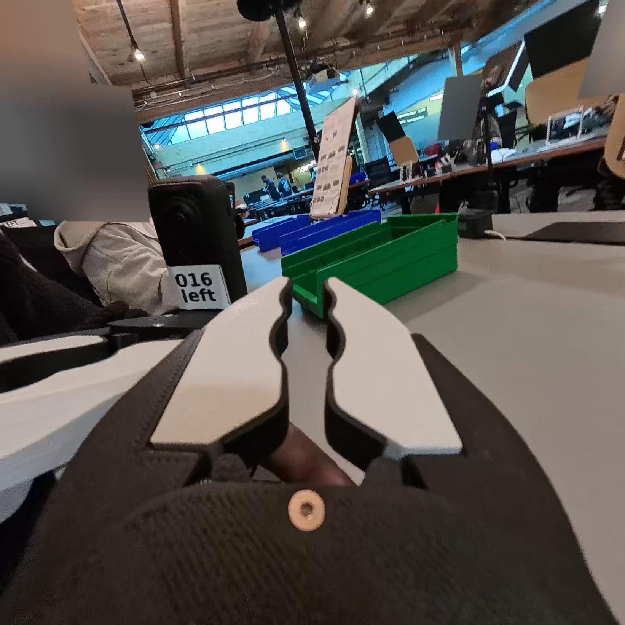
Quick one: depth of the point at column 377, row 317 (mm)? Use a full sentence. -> The camera depth at the point at column 377, row 317 is 104 mm.
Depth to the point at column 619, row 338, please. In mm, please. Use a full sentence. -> In camera coordinates, the point at column 619, row 338 has a depth of 304 mm.
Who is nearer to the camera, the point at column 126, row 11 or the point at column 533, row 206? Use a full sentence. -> In the comparison between the point at column 126, row 11 and the point at column 533, row 206, the closer to the camera is the point at column 533, row 206.
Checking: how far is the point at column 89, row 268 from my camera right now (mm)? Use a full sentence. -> The z-distance from the camera to the point at column 89, row 268 is 844 mm.
